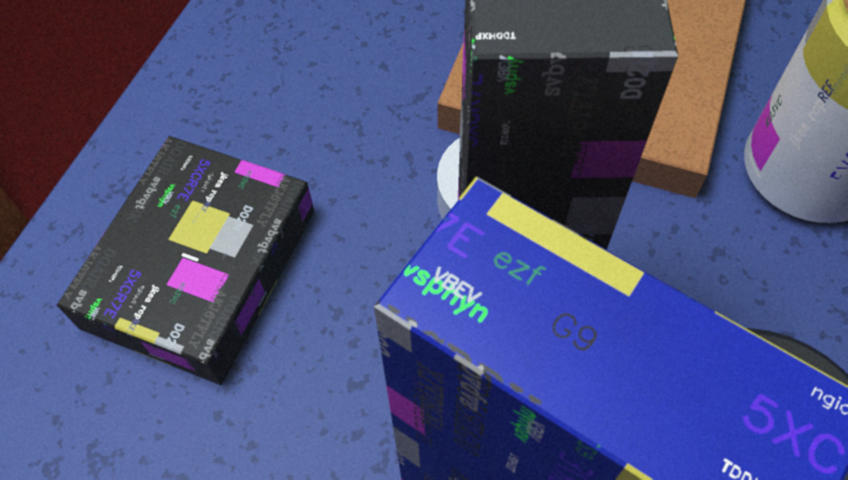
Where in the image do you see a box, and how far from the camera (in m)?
(563,102), 0.193 m

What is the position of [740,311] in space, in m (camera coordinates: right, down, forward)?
(0.134, 0.030, 0.356)

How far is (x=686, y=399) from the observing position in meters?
0.159

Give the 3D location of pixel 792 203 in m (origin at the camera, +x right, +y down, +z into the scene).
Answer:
(0.160, -0.016, 0.366)

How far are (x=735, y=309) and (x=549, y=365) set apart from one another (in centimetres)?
22.2

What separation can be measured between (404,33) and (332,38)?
37 mm

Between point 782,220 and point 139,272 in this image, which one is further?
point 782,220

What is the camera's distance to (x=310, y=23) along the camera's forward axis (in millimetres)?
439

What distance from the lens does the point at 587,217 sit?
239 millimetres

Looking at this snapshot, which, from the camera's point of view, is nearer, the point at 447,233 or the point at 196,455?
the point at 447,233

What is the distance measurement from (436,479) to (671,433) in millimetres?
121

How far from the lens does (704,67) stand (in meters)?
0.394

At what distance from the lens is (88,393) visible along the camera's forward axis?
34.3cm

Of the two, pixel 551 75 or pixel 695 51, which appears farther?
pixel 695 51

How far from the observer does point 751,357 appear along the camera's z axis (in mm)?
163

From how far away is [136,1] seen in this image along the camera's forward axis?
1.476 m

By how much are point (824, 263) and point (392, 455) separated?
0.205 m

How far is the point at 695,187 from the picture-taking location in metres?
0.376
